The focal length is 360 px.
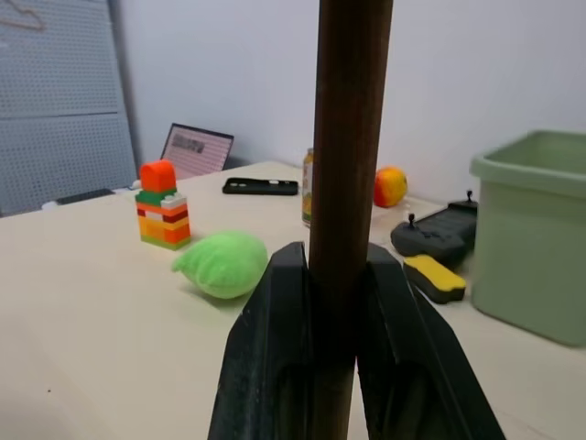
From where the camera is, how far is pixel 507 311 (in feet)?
1.120

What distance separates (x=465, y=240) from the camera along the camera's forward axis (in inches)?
18.68

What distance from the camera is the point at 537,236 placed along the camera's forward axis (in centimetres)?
30.3

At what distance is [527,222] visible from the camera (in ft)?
0.998

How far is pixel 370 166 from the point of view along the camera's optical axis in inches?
2.77

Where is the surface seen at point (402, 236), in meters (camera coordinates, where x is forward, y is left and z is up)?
(0.471, -0.146, -0.024)

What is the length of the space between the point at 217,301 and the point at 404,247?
0.247m

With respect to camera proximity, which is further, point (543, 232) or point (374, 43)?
point (543, 232)

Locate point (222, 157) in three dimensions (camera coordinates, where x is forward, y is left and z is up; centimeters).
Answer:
(116.2, 21.6, 19.8)

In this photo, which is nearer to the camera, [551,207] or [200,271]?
[551,207]

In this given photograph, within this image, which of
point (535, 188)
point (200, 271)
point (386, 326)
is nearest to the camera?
point (386, 326)

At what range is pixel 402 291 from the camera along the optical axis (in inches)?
2.75

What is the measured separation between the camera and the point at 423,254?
0.444 m

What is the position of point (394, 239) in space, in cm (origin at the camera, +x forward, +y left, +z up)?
(48.4, -13.9, -2.8)

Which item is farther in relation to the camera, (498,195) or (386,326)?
(498,195)

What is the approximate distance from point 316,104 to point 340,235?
0.026m

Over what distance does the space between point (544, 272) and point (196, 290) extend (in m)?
0.336

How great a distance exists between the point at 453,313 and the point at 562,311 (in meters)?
0.090

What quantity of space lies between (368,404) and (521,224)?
0.304m

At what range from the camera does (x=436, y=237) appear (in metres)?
0.449

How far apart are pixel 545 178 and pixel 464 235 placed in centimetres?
20.9

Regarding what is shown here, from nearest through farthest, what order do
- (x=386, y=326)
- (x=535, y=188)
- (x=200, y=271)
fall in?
(x=386, y=326), (x=535, y=188), (x=200, y=271)

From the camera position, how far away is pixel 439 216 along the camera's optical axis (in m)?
0.551
